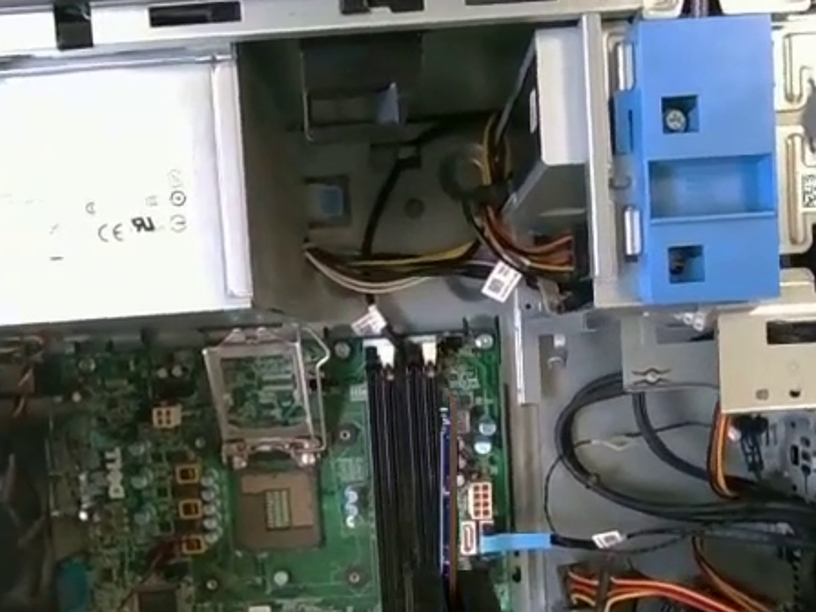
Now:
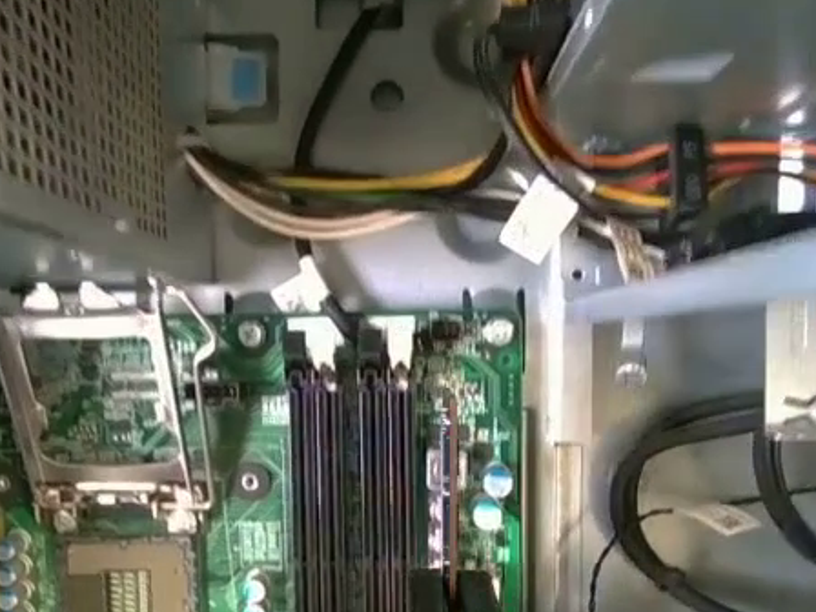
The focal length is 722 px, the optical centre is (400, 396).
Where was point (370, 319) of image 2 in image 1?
[410, 338]
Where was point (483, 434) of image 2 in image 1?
[478, 400]
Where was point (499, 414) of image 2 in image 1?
[487, 388]
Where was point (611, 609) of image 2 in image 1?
[557, 499]
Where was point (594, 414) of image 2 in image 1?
[543, 386]
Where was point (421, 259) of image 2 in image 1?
[438, 301]
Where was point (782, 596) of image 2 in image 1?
[662, 490]
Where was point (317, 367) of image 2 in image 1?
[384, 366]
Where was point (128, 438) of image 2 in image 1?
[273, 413]
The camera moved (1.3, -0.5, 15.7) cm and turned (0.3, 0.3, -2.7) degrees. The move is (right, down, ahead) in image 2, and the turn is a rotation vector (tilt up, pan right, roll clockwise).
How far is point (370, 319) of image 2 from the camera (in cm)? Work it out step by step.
Match in image 1: (410, 338)
Lens distortion: small
Without the rotation = (410, 338) rotated by (-0.3, -0.3, 2.7) degrees = (409, 342)
Shift in x = 409 - 370 = 39 px
Pixels from centre = 409 - 400 = 9 px
Depth = (focal length · move right - pixels from centre · move ahead) / shift = (722 · 1.3 - 9 · 15.7) / 39 = (938.6 - 141.3) / 39 = 797.3 / 39 = 20.4 cm
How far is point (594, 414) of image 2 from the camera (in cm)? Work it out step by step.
Match in image 1: (543, 386)
Lens distortion: small
Without the rotation = (543, 386) rotated by (-0.3, -0.3, 2.7) degrees = (539, 396)
Shift in x = 539 - 594 = -55 px
Pixels from centre = 539 - 400 = 139 px
Depth = (focal length · move right - pixels from centre · move ahead) / shift = (722 · 1.3 - 139 · 15.7) / (-55) = (938.6 - 2182.3) / (-55) = -1243.7 / (-55) = 22.6 cm
